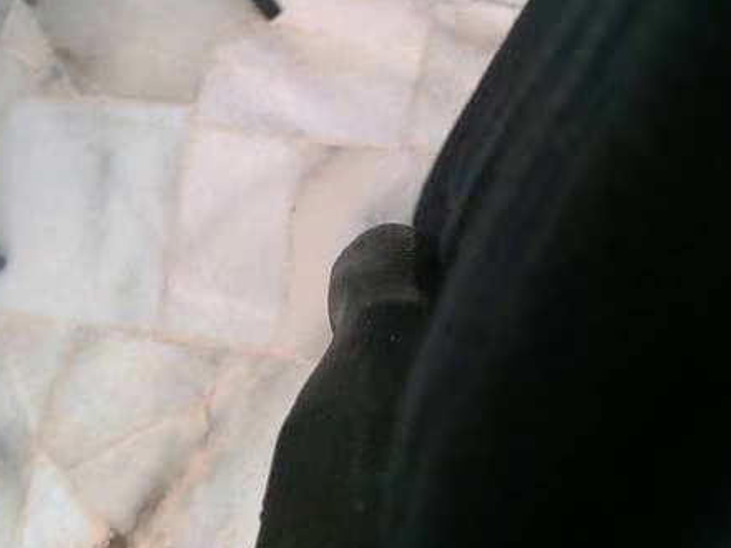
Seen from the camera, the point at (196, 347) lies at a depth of 76.3cm.
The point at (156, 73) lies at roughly 85.9cm from the camera.
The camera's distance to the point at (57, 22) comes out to 90.7cm.
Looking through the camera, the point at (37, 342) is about 80.9cm away.
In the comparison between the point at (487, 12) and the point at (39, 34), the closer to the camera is the point at (487, 12).
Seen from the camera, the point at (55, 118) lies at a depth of 87.3cm.
